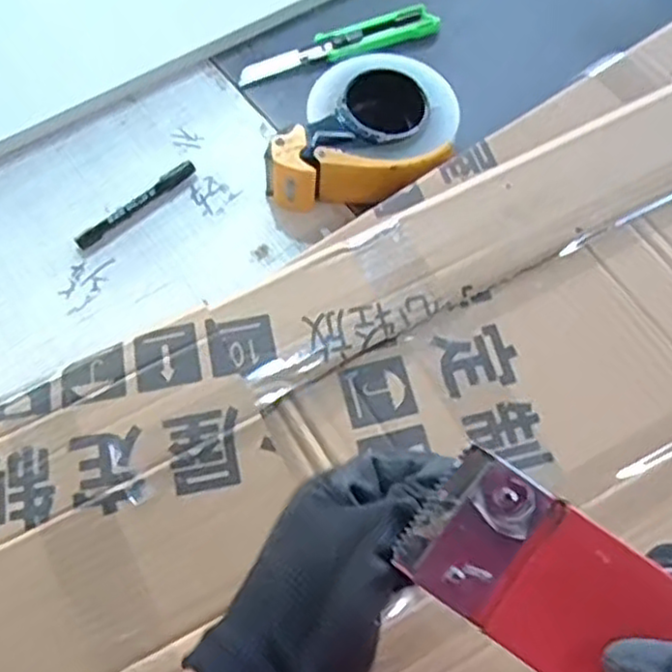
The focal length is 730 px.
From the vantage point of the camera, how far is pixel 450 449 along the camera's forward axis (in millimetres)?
452

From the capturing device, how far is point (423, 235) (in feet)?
1.691

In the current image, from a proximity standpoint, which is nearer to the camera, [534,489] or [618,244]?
[534,489]

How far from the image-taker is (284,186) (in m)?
0.627

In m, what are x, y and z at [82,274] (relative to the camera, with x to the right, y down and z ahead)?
(-0.222, -0.054, 0.636)

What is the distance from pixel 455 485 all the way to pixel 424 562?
0.102 feet

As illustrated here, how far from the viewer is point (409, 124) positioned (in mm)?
686

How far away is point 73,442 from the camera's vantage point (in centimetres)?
44.9

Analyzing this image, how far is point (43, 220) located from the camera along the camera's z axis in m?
0.656

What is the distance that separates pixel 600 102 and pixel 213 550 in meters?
0.497

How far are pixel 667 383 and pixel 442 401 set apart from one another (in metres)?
0.149

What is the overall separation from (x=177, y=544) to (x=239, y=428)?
0.077m

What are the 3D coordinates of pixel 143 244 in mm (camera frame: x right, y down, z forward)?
(-172, -82, 649)

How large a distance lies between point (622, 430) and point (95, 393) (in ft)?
1.101

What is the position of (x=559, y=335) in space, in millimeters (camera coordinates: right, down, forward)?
(149, -1, 483)

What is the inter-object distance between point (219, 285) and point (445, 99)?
0.873 feet

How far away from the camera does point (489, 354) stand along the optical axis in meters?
0.479

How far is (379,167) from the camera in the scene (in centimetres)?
62.1

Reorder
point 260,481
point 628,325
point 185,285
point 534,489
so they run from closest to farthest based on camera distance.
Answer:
point 534,489
point 260,481
point 628,325
point 185,285

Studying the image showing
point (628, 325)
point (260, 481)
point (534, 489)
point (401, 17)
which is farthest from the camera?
point (401, 17)

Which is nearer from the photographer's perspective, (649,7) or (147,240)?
(147,240)

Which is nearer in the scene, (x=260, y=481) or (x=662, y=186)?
(x=260, y=481)

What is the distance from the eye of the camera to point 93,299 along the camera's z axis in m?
0.627
